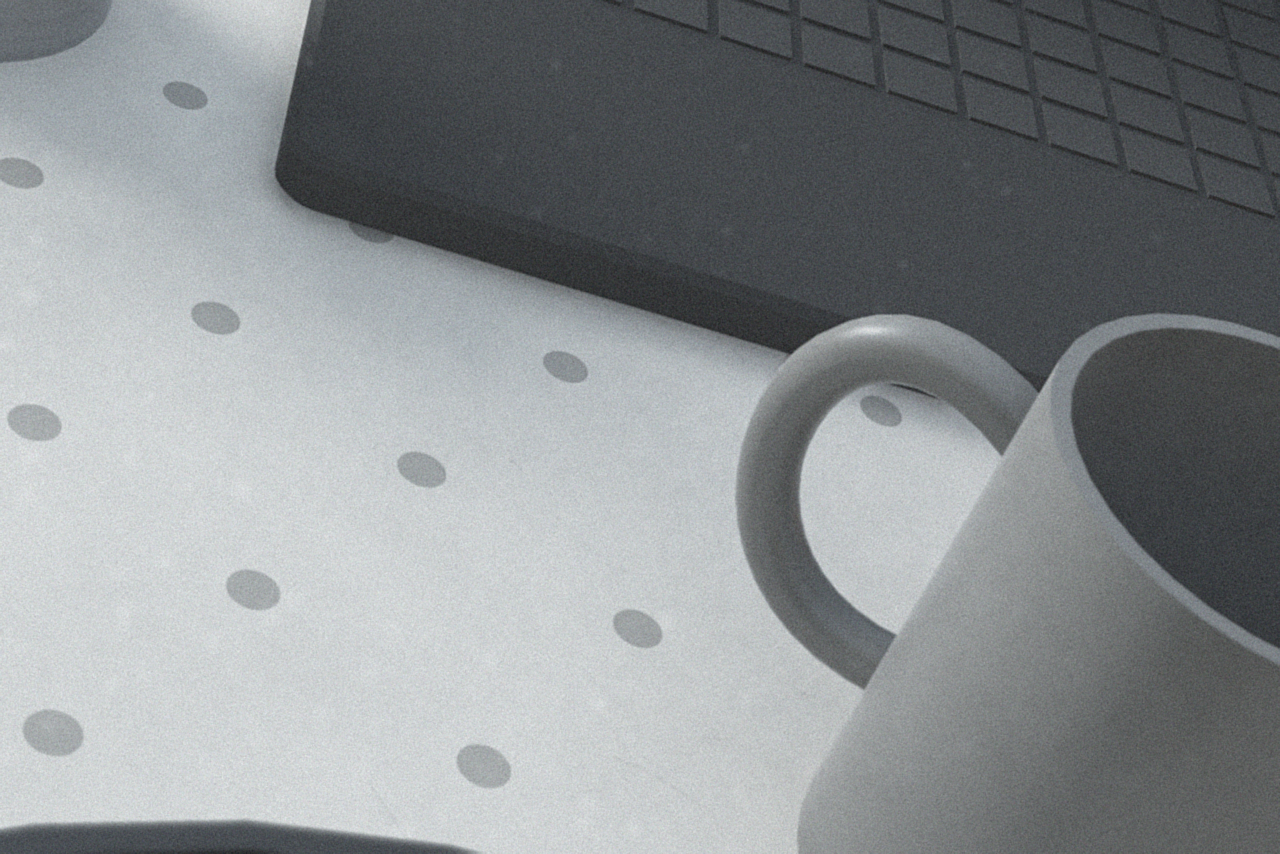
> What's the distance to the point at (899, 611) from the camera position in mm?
453
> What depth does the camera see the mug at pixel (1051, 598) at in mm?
345
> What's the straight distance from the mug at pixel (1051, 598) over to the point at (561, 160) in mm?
183
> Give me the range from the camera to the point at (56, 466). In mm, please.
407
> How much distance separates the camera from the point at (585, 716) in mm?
407
